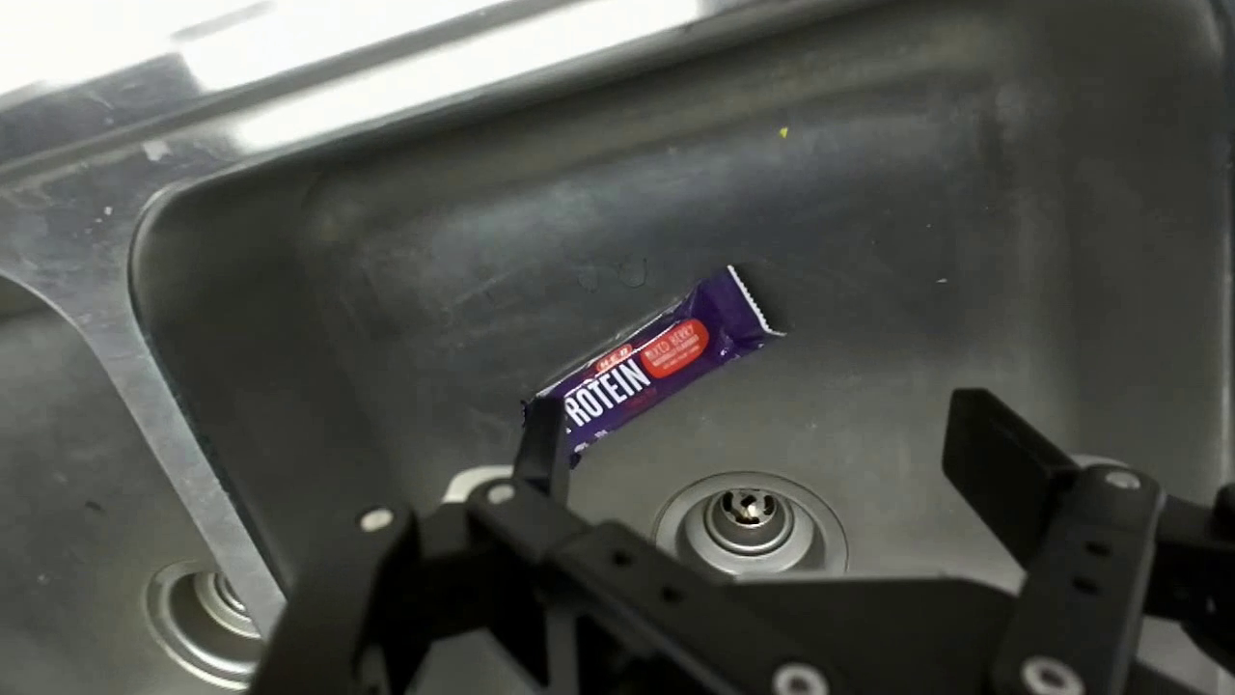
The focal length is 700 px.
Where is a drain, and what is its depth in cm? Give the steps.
Location: (744, 524)
Endpoints: (656, 524), (838, 522)
Apparent span = sqrt((838 - 656)^2 + (524 - 522)^2) = 182 px
Actual span ≈ 10.5 cm
Depth = focal length * actual span / apparent span = 700 * 10.5 / 182 = 40.4 cm
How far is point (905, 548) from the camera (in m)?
0.401
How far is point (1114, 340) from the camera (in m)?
0.281
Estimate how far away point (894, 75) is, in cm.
30.3
